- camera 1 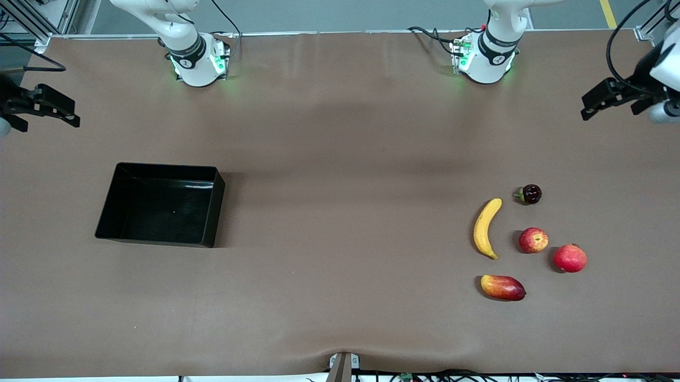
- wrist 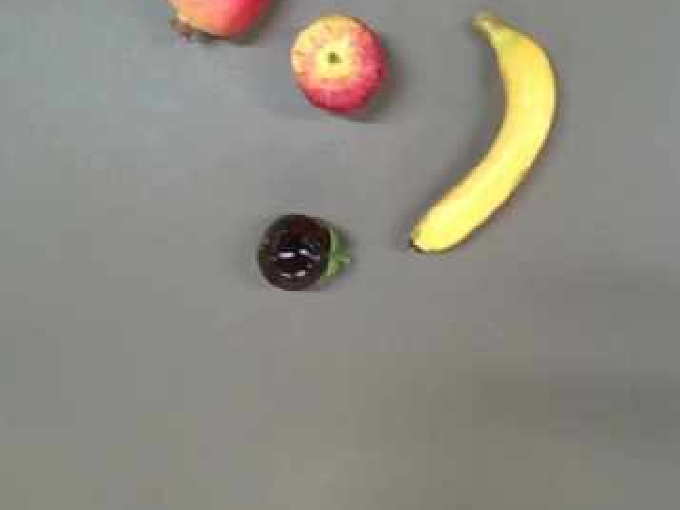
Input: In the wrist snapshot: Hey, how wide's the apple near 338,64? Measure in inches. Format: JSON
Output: {"estimate_in": 2.7}
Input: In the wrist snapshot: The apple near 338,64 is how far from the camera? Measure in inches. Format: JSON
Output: {"estimate_in": 21.0}
